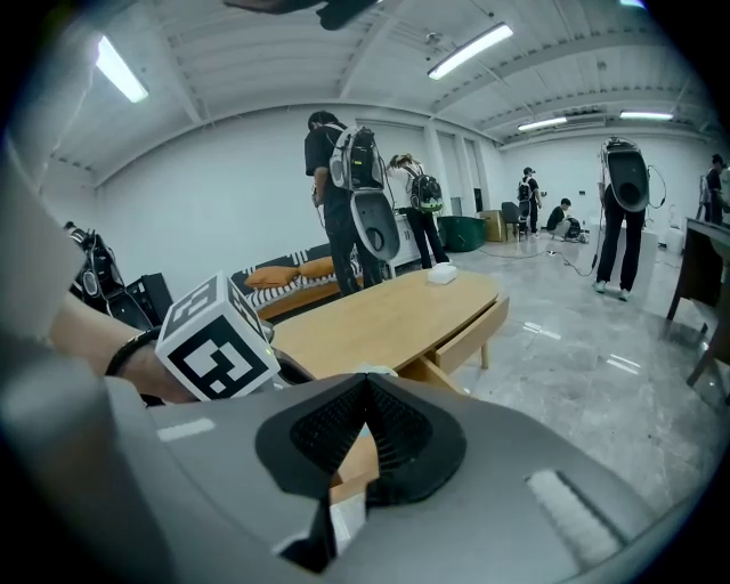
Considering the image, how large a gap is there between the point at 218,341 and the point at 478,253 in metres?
3.178

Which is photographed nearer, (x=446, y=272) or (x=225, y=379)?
(x=225, y=379)

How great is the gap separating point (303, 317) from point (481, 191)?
495.9 cm

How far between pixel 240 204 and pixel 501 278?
121.69 inches

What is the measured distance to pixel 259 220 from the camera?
184.4 centimetres

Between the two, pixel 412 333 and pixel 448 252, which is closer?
pixel 412 333

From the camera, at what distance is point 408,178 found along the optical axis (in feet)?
6.019

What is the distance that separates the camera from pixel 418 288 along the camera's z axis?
0.706 meters

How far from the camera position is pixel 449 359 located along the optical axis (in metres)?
0.391

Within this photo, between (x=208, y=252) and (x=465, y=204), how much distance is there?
4.788 metres

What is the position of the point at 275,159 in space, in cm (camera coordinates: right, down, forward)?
(-114.4, -163.2, 171.2)

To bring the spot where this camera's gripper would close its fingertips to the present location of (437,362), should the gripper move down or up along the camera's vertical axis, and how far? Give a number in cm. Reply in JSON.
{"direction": "down", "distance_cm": 12.3}

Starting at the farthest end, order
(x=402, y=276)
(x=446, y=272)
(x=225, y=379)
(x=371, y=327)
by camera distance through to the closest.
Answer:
(x=402, y=276) → (x=446, y=272) → (x=371, y=327) → (x=225, y=379)

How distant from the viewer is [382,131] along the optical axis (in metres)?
2.270

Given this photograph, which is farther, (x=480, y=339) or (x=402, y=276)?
(x=402, y=276)

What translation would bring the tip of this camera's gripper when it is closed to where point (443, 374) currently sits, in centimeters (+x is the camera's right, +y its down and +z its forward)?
(17.6, 13.7, 23.4)

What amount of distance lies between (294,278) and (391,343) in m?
1.597

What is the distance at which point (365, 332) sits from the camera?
1.627 ft

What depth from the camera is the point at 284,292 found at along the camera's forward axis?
5.092 ft

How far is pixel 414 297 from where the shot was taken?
2.081ft

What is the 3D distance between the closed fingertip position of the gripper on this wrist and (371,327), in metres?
0.409

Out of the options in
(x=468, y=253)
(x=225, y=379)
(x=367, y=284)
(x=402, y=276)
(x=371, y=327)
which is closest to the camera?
(x=225, y=379)

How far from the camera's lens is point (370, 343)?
0.441 meters

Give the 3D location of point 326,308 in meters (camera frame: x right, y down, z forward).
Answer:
(-0.170, 0.083, 0.720)

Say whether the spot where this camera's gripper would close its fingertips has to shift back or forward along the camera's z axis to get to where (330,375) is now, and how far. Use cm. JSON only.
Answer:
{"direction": "forward", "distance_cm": 25.7}

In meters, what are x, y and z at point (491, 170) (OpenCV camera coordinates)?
(3.137, -2.991, 3.271)

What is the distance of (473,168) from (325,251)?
4124 millimetres
